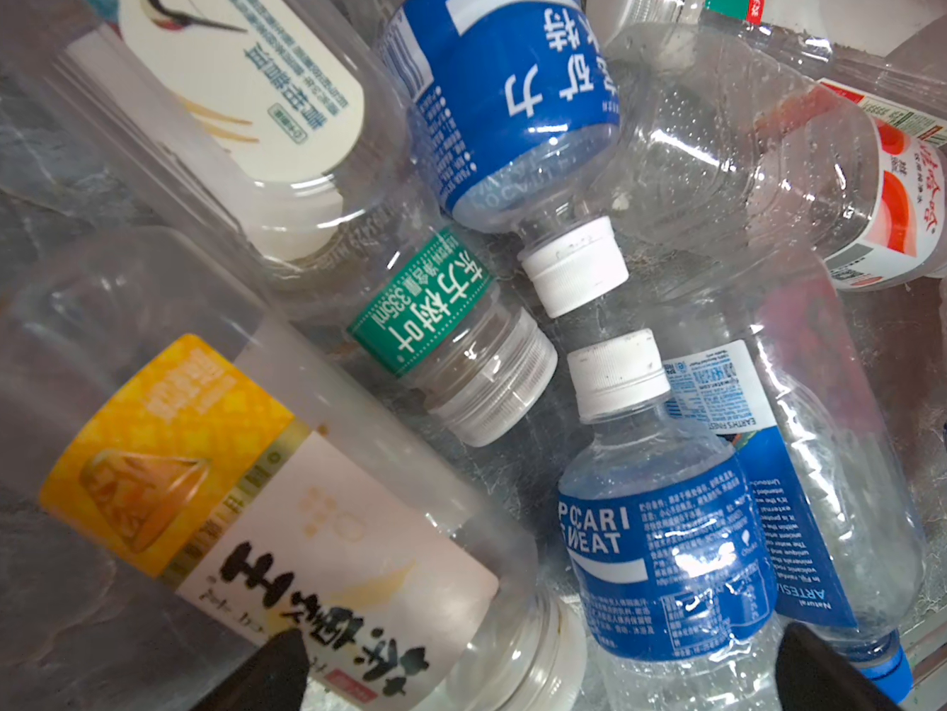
If a scanner bar swept this photo starting at its right side, which would it pass over sooner, the blue Pocari bottle at pixel (669,548) or the yellow-labelled bottle at pixel (219,503)? Answer: the blue Pocari bottle
Which way, leftward or rightward in the camera's view, must the blue Pocari bottle at pixel (669,548) be slid to knock into the yellow-labelled bottle at pixel (219,503)? Answer: leftward
With one ping from a sonar on the camera, would it pick up the echo off the yellow-labelled bottle at pixel (219,503) after the one off the blue Pocari bottle at pixel (669,548)? Answer: no
If the yellow-labelled bottle at pixel (219,503) and the blue Pocari bottle at pixel (669,548) were lined up directly in front of the lens without changing how far each is from it, which would be at least partly hidden, the yellow-labelled bottle at pixel (219,503) or the blue Pocari bottle at pixel (669,548)? Answer: the blue Pocari bottle
